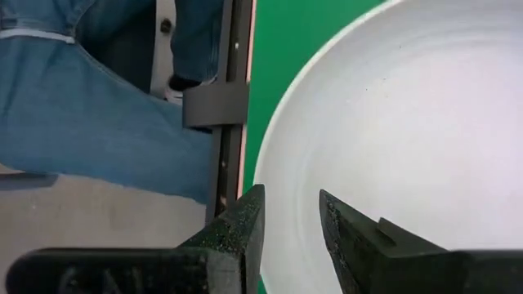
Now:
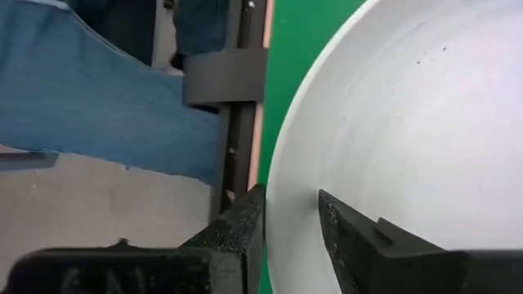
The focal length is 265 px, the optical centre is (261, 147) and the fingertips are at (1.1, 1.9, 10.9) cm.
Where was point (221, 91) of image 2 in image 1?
[214, 116]
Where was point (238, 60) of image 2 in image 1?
[226, 92]
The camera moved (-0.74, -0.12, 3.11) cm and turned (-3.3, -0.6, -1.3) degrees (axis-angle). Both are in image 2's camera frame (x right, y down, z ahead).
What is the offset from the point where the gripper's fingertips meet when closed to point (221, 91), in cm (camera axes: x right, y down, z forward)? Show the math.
In image 1: (214, 116)
Lens distortion: small
With the camera's turn undone = (214, 116) rotated by (3.3, 0.6, 1.3) degrees = (217, 99)
Shift in y = 99 - 91 = 8 px, too small to triangulate
Depth ≈ 14.0 cm
Right of the camera = (x - centre x) · depth / focal length = (221 - 261) · 14.0 / 265 = -2.1 cm
Down from the camera = (y - centre y) · depth / focal length = (91 - 147) · 14.0 / 265 = -3.0 cm
Offset = (right, down, depth) - fingertips = (-2.1, -3.0, 14.0) - (1.1, 1.9, 10.9) = (-3.2, -4.9, 3.1) cm
Is that point where the fingertips would close? no
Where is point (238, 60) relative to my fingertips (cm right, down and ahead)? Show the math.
In image 1: (226, 92)
Lens distortion: small, but the shift is too small to rely on once the turn is undone
Depth ≈ 13.7 cm
Right of the camera = (x - centre x) · depth / focal length = (238 - 261) · 13.7 / 265 = -1.2 cm
Down from the camera = (y - centre y) · depth / focal length = (60 - 147) · 13.7 / 265 = -4.5 cm
Offset = (right, down, depth) - fingertips = (-1.2, -4.5, 13.7) - (1.1, 1.9, 10.9) = (-2.3, -6.4, 2.8) cm
Is that point where the fingertips would close? no
